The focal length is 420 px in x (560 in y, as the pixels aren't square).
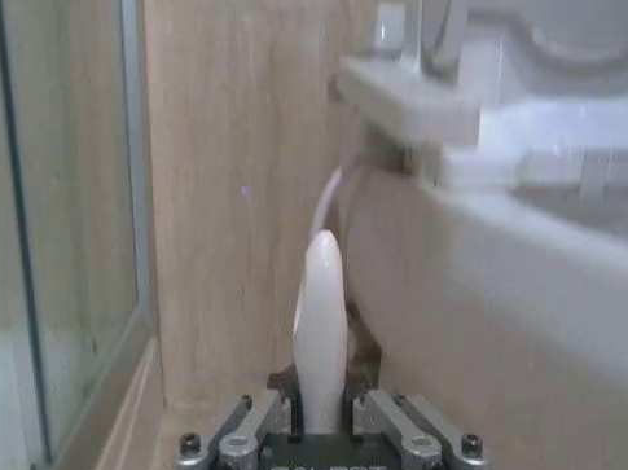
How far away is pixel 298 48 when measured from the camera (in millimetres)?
750

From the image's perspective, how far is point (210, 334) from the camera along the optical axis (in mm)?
755

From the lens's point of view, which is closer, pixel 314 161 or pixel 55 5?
pixel 55 5

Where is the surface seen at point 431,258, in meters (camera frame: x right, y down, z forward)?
(0.122, 0.019, 0.440)

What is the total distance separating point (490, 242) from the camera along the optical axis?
14.35 inches

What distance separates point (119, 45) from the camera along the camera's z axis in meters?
0.68

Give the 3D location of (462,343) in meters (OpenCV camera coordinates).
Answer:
(0.140, 0.077, 0.396)

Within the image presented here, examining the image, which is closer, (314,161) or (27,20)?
(27,20)

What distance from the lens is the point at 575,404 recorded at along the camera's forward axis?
0.980 feet

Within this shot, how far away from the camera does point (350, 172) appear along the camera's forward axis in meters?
0.60

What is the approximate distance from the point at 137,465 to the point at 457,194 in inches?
22.09

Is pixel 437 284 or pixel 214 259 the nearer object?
pixel 437 284

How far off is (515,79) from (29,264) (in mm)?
568

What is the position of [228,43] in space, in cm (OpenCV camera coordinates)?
(-15.0, -24.9, 73.0)

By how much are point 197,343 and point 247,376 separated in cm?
10.7

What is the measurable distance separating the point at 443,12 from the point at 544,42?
12.7 cm

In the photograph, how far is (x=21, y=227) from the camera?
1.362 feet

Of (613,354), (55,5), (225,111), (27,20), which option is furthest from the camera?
(225,111)

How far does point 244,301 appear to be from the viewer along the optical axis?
0.76 metres

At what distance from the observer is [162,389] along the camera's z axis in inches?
29.83

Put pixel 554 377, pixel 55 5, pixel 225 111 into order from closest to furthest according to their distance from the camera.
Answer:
pixel 554 377 < pixel 55 5 < pixel 225 111

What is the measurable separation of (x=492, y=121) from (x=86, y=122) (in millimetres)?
549

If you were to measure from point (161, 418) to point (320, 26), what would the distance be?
1.978 ft
